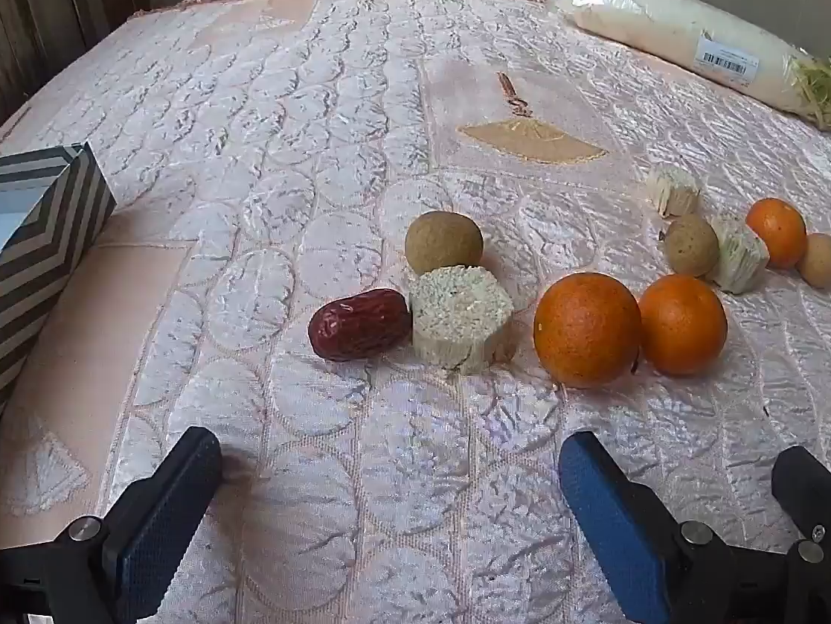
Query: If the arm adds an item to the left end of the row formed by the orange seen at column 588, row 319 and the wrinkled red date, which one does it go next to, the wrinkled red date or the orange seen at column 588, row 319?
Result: the wrinkled red date
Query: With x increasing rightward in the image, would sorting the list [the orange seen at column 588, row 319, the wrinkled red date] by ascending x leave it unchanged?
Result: no
